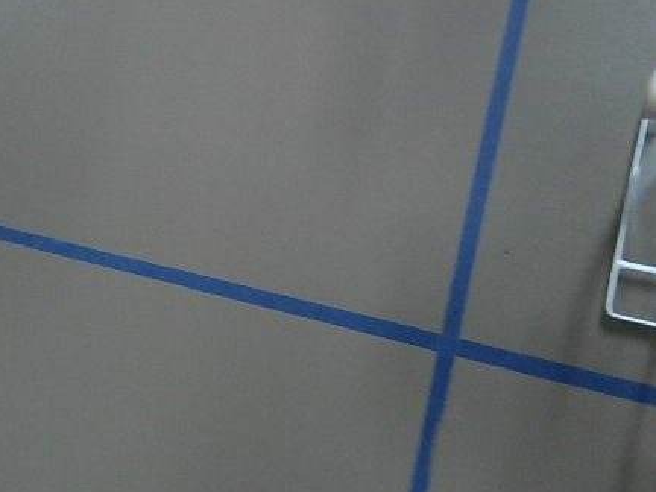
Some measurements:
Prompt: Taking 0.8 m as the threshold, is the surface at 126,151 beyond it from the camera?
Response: No.

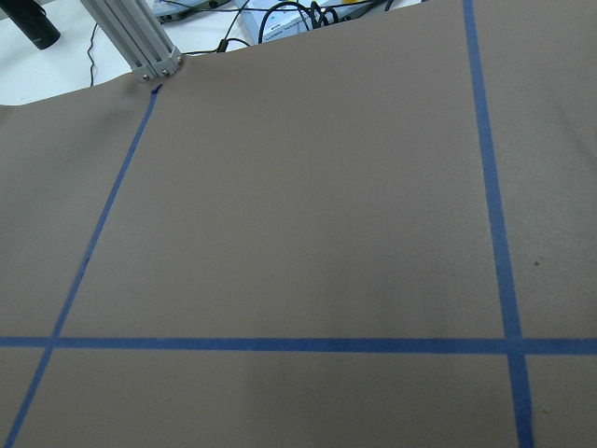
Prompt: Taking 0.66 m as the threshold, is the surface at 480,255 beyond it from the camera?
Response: No.

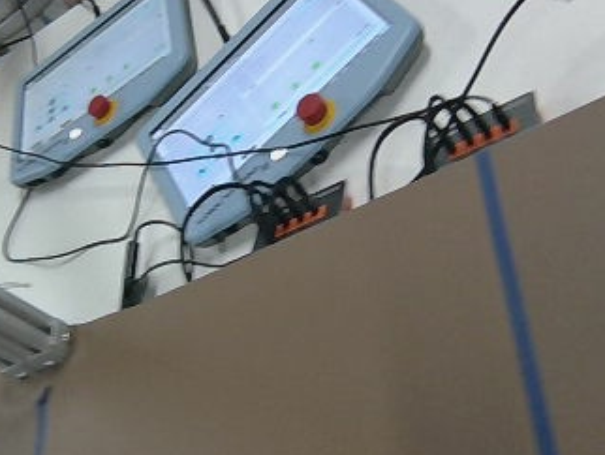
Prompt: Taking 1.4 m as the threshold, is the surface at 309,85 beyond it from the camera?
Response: No.

